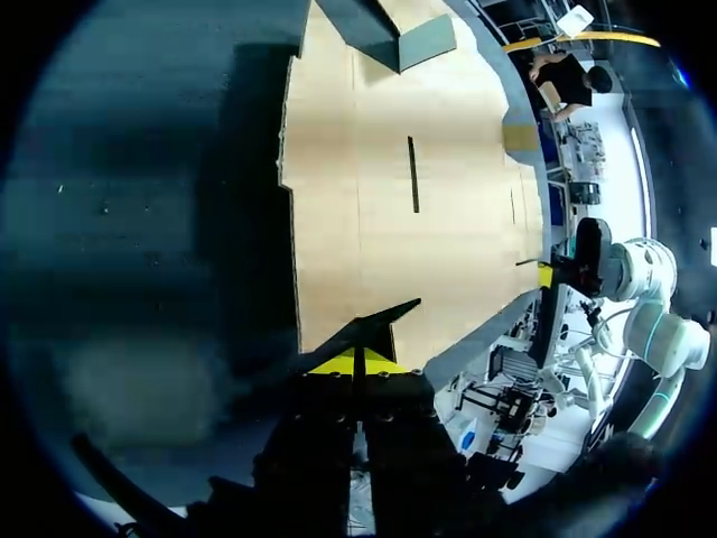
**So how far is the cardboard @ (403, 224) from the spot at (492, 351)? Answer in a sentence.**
The cardboard @ (403, 224) and the spot at (492, 351) are 176.8 cm apart.

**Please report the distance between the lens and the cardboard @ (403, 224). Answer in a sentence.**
From the lens, the cardboard @ (403, 224) is about 11.4 cm away.

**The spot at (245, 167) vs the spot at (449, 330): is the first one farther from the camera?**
Nope

